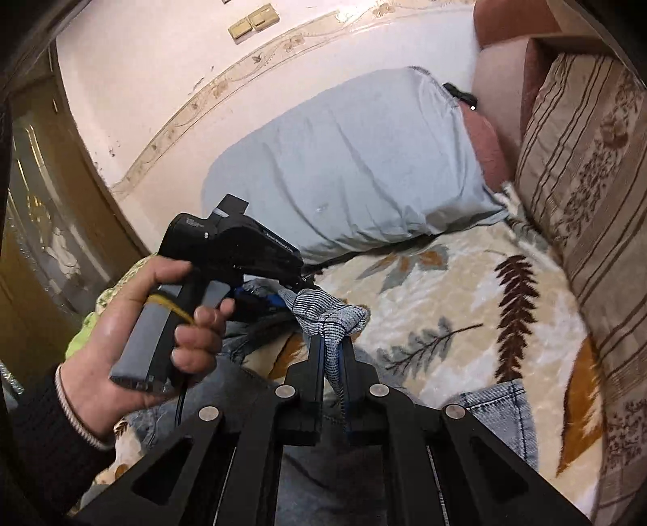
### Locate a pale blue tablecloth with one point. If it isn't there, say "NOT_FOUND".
NOT_FOUND

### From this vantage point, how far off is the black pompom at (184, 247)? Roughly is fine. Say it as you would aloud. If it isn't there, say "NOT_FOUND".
NOT_FOUND

### What depth would a depth sensor at the camera report for the spot at pixel (364, 337)? Roughly is fine. Say it as you would aloud.
Thirty-three centimetres.

### Locate a pale blue pillow with one point. If it isn't there, say "NOT_FOUND".
(356, 162)

